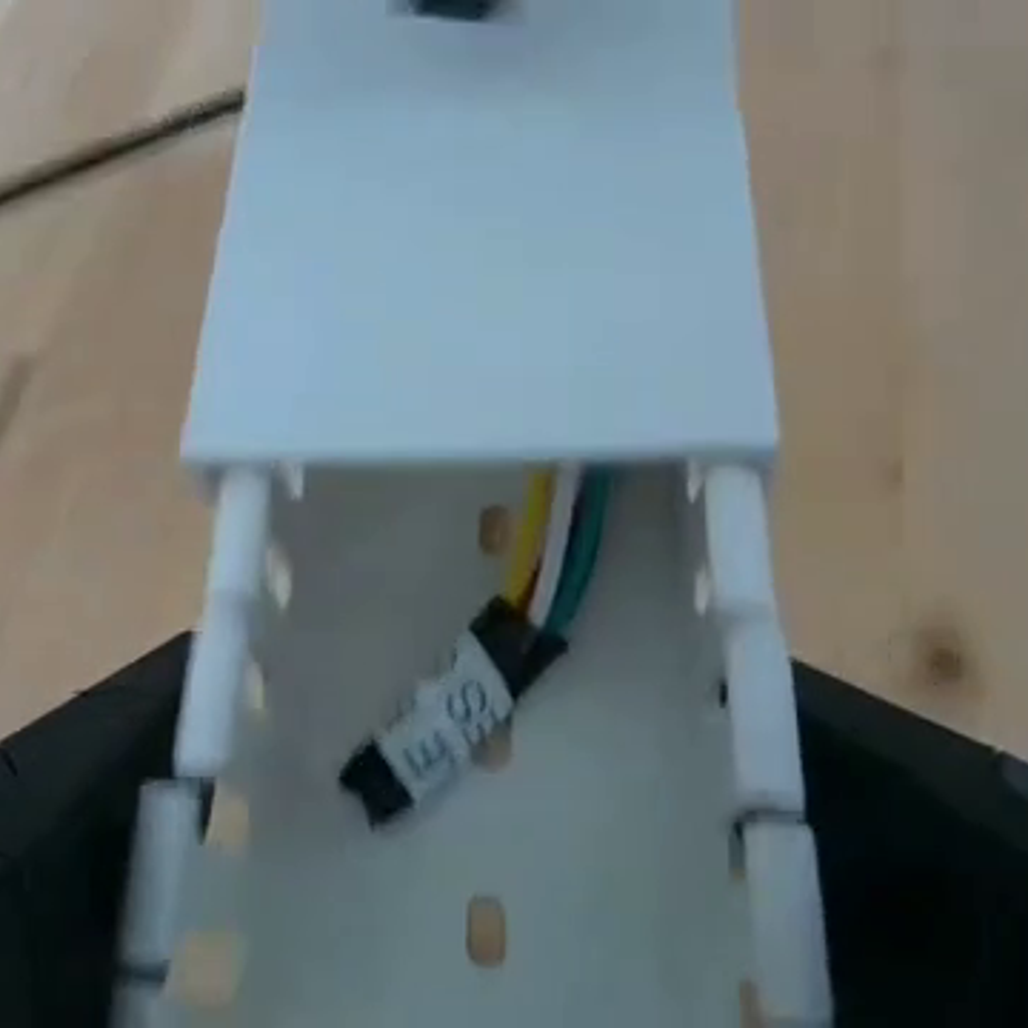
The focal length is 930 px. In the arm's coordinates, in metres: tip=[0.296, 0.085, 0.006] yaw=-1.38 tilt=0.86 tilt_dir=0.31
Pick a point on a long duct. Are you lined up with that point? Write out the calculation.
Long duct: at (469, 341)
Where the gripper would land if lowered vertically: (482, 702)
Gap right in the picture ≈ 0.003 m
Gap up in the picture ≈ 0.024 m
Picture right, in the arm's axes = (cos(yaw), sin(yaw)) = (cos(-1.38), sin(-1.38)) = (0.190, -0.982)
Picture up, in the arm's axes = (-sin(yaw), cos(yaw)) = (0.982, 0.190)
Move = gap right × picture right + gap up × picture up = 0.003 × (0.190, -0.982) + 0.024 × (0.982, 0.190) = (0.024, 0.002) m
New position = tip + move = (0.296, 0.085) + (0.024, 0.002) = (0.320, 0.087) m
Length of the move = √(0.024² + 0.002²) = 0.024 m
Lined up (within 0.02 m)? 0.024 ≥ 0.02, so no
